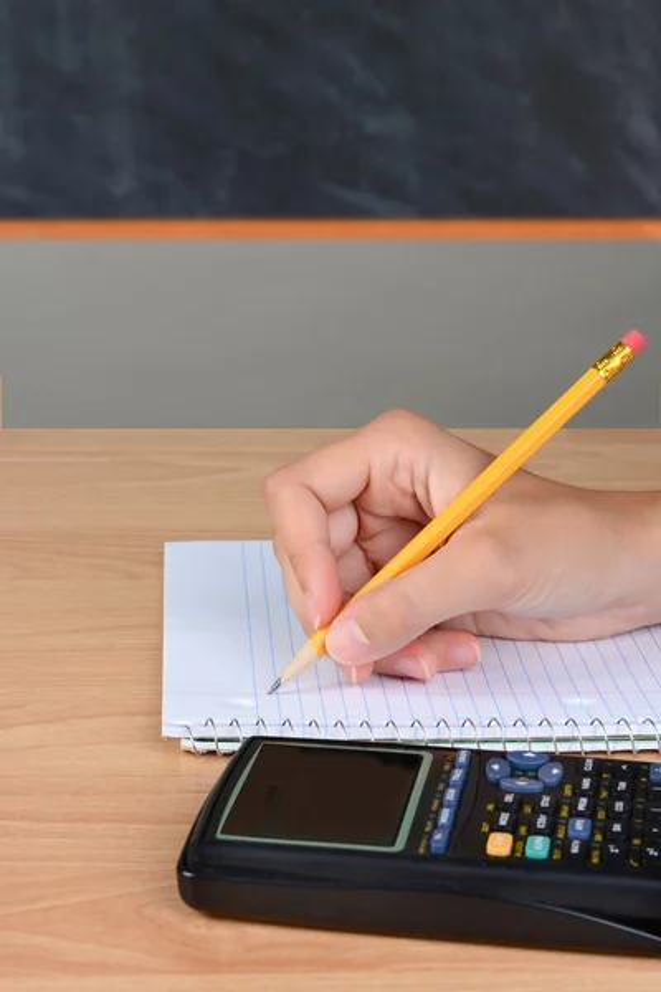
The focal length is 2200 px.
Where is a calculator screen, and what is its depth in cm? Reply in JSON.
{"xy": [326, 796], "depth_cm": 61.0}
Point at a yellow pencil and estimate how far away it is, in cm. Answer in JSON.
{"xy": [485, 483], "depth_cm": 72.0}
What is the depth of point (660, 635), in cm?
75.4
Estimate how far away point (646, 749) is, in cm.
67.3
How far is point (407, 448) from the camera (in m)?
0.791
